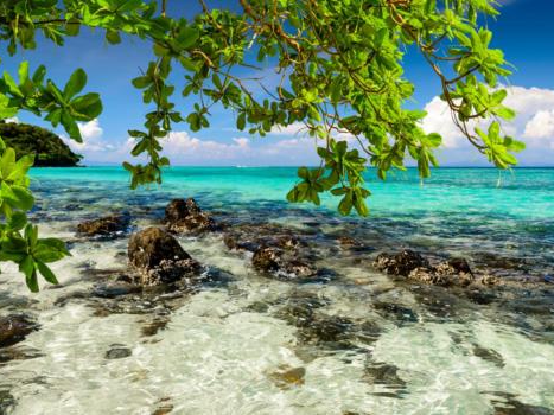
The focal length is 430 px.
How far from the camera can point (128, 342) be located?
18.7 ft

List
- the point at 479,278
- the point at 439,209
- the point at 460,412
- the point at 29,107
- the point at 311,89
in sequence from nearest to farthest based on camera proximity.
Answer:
the point at 29,107, the point at 311,89, the point at 460,412, the point at 479,278, the point at 439,209

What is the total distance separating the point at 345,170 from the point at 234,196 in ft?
102

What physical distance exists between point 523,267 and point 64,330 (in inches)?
380

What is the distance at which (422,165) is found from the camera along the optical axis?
85.0 inches

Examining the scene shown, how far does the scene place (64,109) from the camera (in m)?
1.78

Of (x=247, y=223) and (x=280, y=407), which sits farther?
(x=247, y=223)

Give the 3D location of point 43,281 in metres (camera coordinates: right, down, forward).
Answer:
(-4.29, 1.36, 8.05)

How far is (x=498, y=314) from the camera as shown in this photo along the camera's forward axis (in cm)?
682

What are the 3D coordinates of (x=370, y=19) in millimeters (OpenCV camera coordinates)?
(489, -981, 2215)

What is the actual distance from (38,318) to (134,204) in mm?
18057

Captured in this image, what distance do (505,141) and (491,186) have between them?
2148 inches

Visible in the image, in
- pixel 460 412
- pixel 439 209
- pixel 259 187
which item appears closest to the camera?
pixel 460 412

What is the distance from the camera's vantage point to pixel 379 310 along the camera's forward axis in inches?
273

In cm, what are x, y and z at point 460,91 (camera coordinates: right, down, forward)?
(90, -56, 205)

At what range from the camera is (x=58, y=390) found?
4566mm

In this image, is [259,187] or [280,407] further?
[259,187]

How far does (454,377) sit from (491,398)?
48 centimetres

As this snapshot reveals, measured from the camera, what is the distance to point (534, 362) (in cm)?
521

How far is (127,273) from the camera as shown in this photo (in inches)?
347

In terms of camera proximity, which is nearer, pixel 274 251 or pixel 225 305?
pixel 225 305

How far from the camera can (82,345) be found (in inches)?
221

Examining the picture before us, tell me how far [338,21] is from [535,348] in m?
5.30
